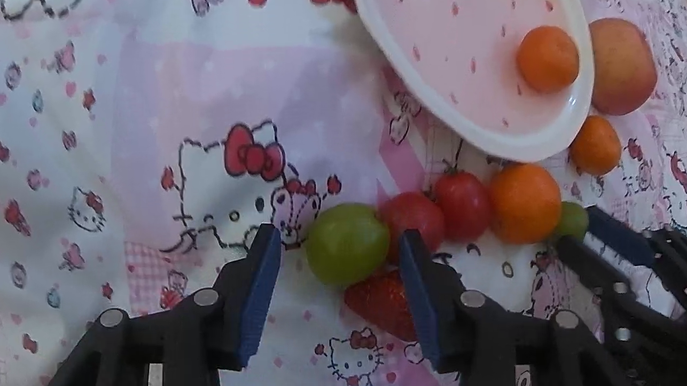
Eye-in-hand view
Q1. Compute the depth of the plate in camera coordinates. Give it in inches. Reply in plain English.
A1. The plate sits about 6.8 inches away.

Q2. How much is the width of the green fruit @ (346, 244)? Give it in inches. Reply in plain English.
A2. The green fruit @ (346, 244): about 1.3 inches.

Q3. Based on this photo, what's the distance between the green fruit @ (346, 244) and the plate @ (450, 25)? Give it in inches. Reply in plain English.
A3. I get 5.4 inches.

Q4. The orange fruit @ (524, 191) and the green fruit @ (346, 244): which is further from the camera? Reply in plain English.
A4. The farther one is the orange fruit.

